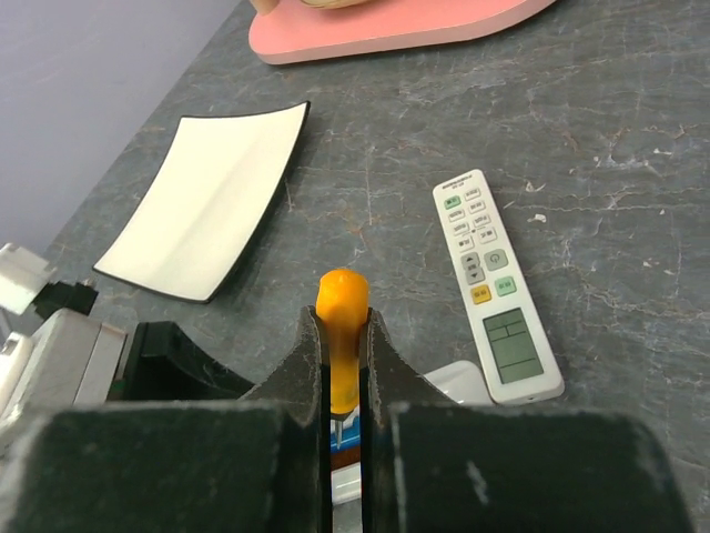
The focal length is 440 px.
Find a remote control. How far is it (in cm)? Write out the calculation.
Location: (518, 363)
Edge pixels: (463, 301), (524, 279)
Span in pixels = √((524 − 463)² + (301 − 279)²) = 65 px
Real span ≈ 3.5 cm
Depth = focal length × real span ÷ span in pixels = 440 × 3.5 ÷ 65 = 23.7 cm
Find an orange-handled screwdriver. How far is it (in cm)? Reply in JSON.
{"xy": [341, 304], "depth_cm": 12.6}
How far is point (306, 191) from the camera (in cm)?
39.0
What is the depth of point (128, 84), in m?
0.673
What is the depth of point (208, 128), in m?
0.495
